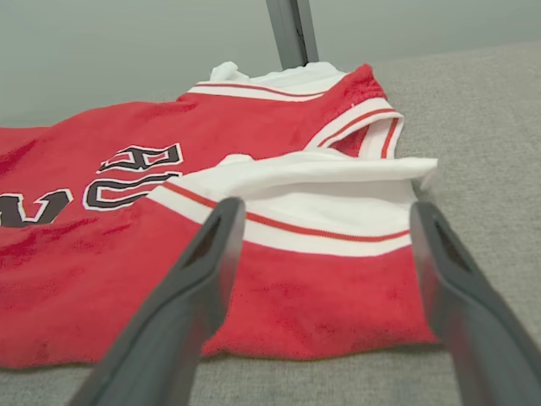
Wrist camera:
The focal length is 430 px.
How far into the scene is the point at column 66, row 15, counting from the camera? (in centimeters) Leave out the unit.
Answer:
71.4
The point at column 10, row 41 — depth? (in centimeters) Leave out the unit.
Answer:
76.5
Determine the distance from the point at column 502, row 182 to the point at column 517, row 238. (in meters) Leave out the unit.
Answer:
0.040
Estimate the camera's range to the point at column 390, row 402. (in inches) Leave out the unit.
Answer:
5.7
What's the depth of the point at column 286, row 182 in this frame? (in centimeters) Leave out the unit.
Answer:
20.7
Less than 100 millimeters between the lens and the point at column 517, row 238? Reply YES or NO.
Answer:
NO
